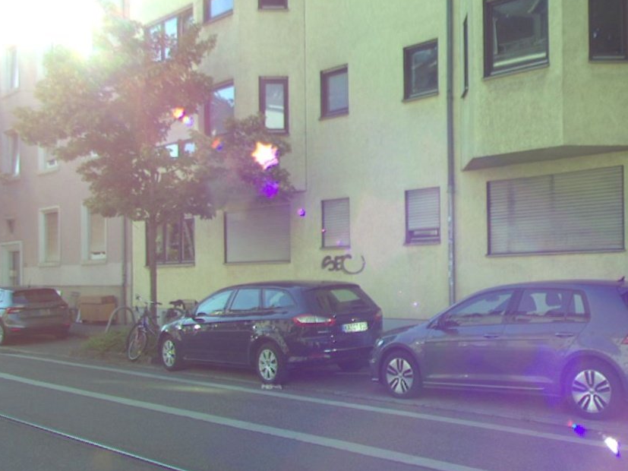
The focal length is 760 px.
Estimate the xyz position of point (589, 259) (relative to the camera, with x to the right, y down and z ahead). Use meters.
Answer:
(4.35, 0.36, 11.62)

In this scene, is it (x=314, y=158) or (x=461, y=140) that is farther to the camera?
(x=314, y=158)

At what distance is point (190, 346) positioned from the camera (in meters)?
12.7

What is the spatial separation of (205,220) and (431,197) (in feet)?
17.2

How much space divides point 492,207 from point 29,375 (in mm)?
8356

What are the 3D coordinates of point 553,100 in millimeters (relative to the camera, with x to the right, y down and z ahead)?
(3569, -1940, 11076)

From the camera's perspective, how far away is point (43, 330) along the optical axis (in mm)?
19864

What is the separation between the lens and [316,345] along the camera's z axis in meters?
10.6

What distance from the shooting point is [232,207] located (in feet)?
61.4

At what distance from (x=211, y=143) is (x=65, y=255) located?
1243cm

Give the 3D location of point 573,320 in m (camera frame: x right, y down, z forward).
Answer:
(2.79, 0.88, 7.90)

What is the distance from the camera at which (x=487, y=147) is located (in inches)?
470

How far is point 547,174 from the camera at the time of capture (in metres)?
12.2

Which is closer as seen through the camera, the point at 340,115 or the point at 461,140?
the point at 461,140

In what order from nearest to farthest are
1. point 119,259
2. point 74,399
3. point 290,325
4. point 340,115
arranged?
1. point 74,399
2. point 290,325
3. point 340,115
4. point 119,259

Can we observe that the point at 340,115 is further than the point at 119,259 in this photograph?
No

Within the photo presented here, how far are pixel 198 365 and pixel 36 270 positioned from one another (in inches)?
670

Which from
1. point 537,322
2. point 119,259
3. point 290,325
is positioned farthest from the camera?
point 119,259

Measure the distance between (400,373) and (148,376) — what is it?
517 cm

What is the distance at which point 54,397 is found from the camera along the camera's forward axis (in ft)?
33.1

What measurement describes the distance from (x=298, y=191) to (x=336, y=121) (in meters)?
1.74

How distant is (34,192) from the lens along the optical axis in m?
27.7

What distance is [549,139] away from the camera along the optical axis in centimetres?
1108
